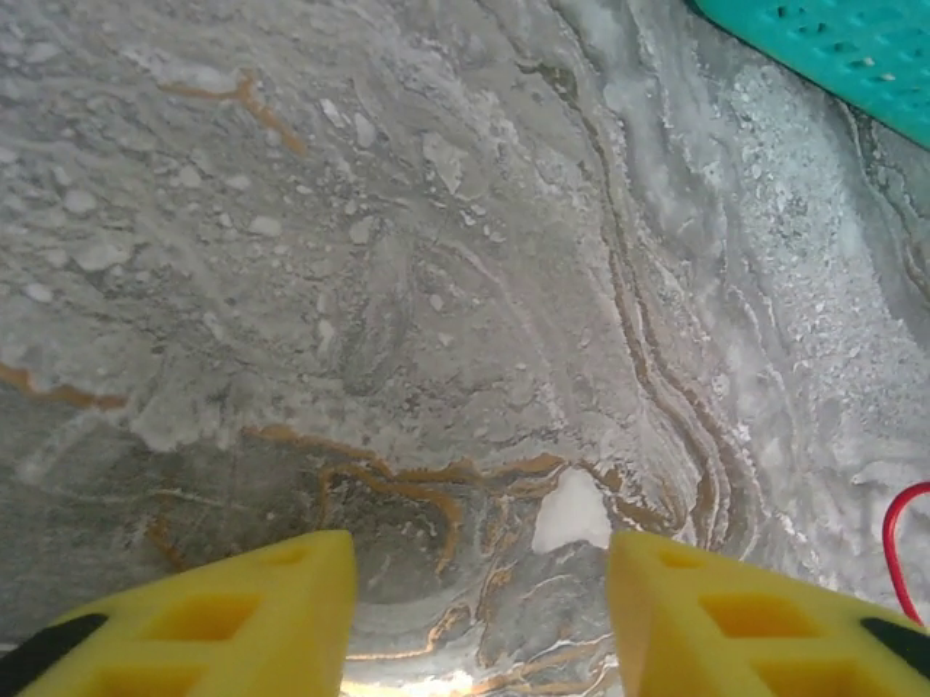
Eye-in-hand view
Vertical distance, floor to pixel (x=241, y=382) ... 0.0 cm
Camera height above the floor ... 9.4 cm
